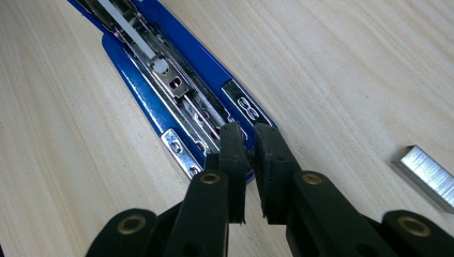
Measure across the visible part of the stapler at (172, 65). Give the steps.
Actual size ~ 5.2 cm
Opposite edges: (133, 95), (201, 45)
Apparent size = sqrt((201 - 133)**2 + (95 - 45)**2) = 84 px
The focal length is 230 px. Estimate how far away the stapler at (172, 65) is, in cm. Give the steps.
Depth = focal length * actual size / apparent size = 230 * 5.2 / 84 = 14.2 cm
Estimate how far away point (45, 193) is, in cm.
15.1
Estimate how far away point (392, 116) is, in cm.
13.0
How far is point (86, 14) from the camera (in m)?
0.116
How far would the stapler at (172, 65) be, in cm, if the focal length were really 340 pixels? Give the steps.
Depth = focal length * actual size / apparent size = 340 * 5.2 / 84 = 21.0 cm
